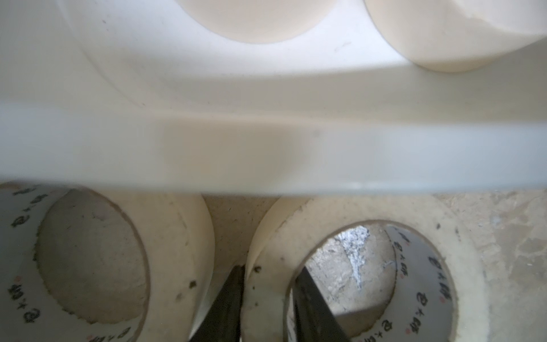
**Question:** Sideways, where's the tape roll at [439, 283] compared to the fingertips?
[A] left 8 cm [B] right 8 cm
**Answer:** B

